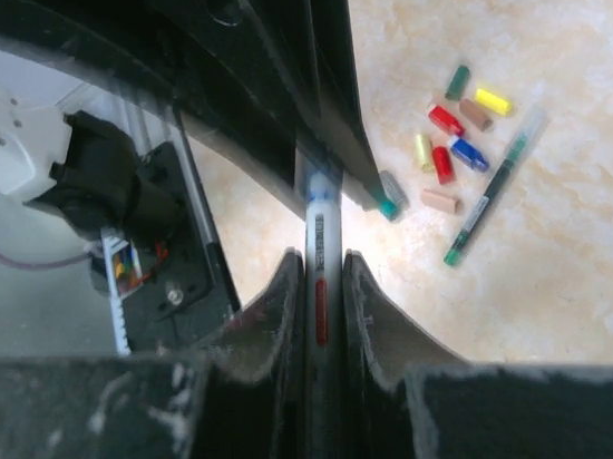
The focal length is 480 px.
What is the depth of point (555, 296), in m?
0.326
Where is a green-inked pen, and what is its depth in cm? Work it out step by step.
Position in the image: (527, 136)
Opposite edges: (448, 264), (542, 110)
Size in the image = sqrt((542 - 448)**2 + (264 - 110)**2) = 180 px
True size ~ 14.4 cm
Distance from the camera = focal length * true size / size in the image = 480 * 14.4 / 180 = 38.4 cm
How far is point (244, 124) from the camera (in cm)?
15.1
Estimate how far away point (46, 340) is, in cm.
50.2
